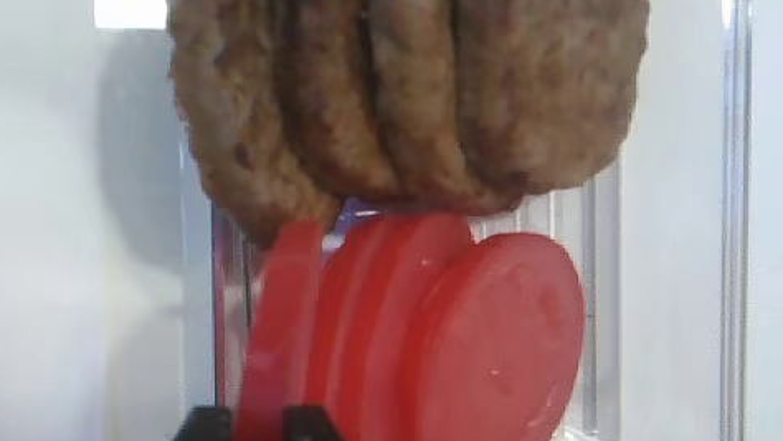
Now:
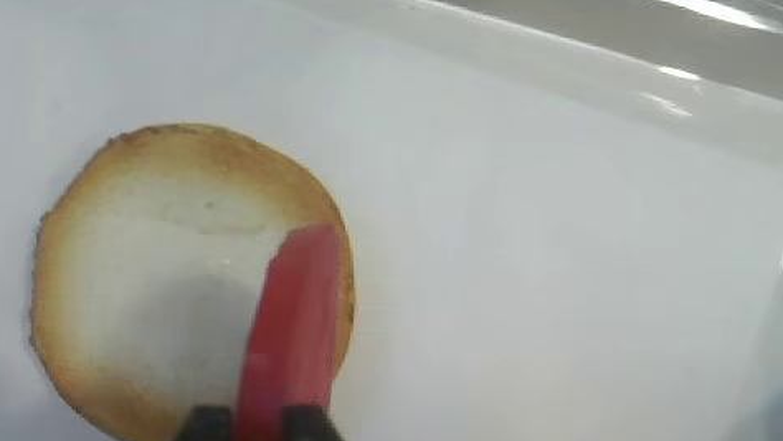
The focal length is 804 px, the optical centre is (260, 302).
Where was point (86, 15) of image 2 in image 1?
out of view
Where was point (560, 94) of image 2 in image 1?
out of view
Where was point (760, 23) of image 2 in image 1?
out of view
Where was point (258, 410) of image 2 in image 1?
moved
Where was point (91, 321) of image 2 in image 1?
out of view
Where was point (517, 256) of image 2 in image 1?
out of view
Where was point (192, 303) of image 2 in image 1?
out of view
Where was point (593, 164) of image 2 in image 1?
out of view
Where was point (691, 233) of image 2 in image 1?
out of view
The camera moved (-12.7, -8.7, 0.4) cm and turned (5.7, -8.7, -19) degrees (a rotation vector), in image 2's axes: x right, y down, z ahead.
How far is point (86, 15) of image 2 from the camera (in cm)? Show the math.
Same point in image 1: out of view, so can't triangulate
Estimated depth ≈ 24.9 cm
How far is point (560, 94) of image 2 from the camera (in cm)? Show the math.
Same point in image 1: out of view, so can't triangulate
Estimated depth ≈ 24.2 cm
